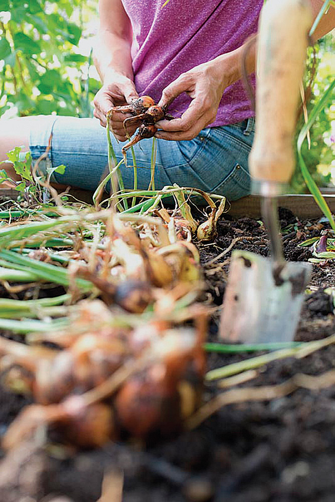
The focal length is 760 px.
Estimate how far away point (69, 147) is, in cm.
147.6
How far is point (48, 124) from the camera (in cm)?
149.8
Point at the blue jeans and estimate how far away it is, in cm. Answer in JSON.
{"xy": [171, 156], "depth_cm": 142.3}
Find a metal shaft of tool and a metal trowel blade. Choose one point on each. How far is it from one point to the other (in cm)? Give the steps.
Metal shaft of tool: pixel (273, 228), depth ≈ 77.1 cm
Metal trowel blade: pixel (263, 299), depth ≈ 79.8 cm
Difference in the image plane ≈ 7.5 cm
Depth difference = 79.8 - 77.1 = 2.7 cm
Straight-line distance = √(difference in the image plane² + depth difference²) = √(7.5² + 2.7²) = 8.0 cm
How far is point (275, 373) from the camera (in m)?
0.753
